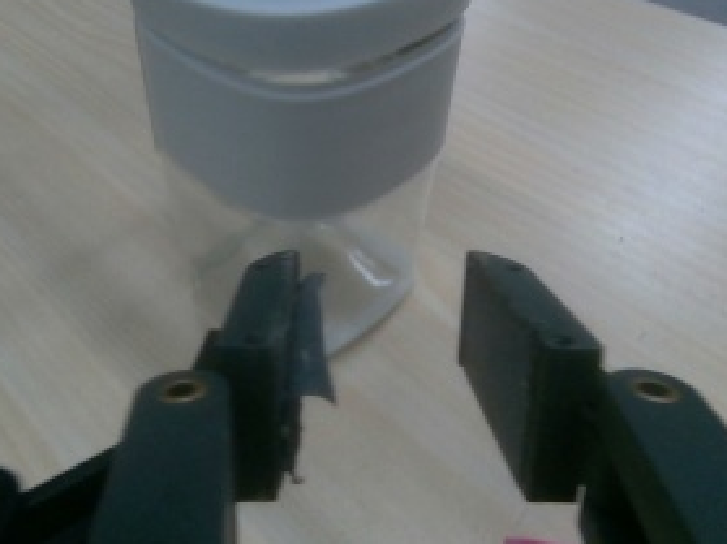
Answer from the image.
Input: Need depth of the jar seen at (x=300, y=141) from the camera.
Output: Around 125 millimetres.
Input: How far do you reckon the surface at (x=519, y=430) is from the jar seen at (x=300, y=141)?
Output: My estimate is 77 millimetres.
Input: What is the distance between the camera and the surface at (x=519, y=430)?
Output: About 81 millimetres.
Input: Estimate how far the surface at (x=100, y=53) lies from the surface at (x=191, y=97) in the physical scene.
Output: Roughly 251 millimetres in a straight line.
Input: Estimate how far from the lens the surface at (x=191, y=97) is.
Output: The depth is 133 millimetres.
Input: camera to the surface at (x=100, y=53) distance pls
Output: Estimated at 333 millimetres.
